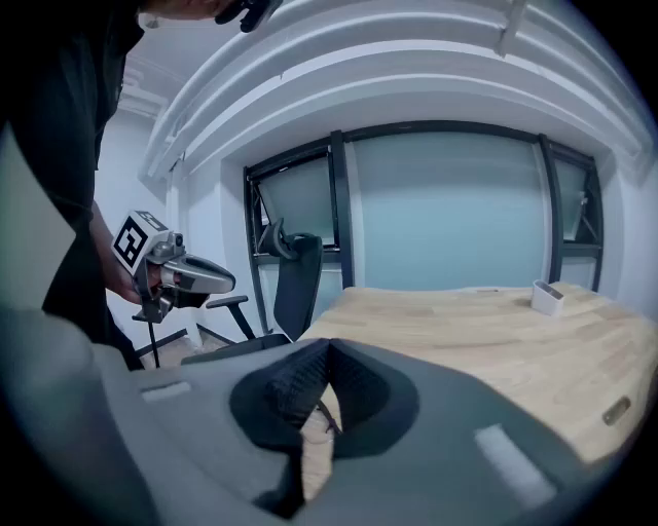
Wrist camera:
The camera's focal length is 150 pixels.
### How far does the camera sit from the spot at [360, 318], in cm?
Approximately 49.6cm.

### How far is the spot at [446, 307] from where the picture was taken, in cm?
Somewhere near 48.5cm.

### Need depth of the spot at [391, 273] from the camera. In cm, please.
109.0cm, roughly.

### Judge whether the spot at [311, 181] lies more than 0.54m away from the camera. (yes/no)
yes

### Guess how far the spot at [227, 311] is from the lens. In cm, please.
Its depth is about 136.3cm.

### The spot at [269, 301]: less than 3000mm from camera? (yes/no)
yes

